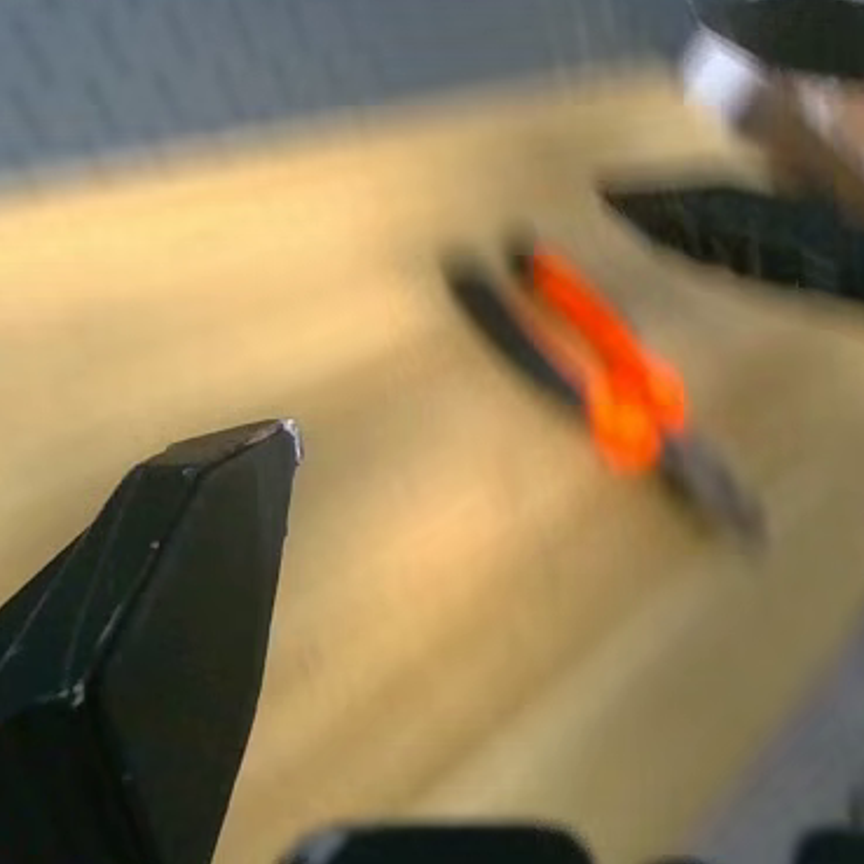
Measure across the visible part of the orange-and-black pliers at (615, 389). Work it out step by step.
True span ≈ 13.5 cm
Edges: (524, 295), (758, 537)
Span in pixels = √((758 - 524)² + (537 - 295)²) = 337 px
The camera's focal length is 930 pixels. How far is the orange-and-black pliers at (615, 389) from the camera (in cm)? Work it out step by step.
Depth = focal length · true span / span in pixels = 930 · 13.5 / 337 = 37.3 cm
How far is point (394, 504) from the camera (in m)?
0.297
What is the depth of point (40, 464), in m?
0.254
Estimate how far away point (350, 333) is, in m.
0.331
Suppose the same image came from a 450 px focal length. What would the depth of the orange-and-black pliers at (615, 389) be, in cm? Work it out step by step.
Depth = focal length · true span / span in pixels = 450 · 13.5 / 337 = 18.0 cm
